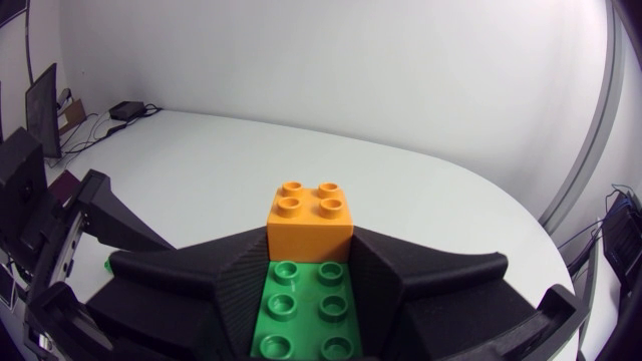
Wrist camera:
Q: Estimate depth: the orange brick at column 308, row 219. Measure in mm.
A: approx. 86 millimetres
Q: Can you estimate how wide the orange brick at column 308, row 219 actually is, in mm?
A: approx. 32 millimetres
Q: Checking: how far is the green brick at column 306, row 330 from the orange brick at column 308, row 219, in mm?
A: approx. 42 millimetres
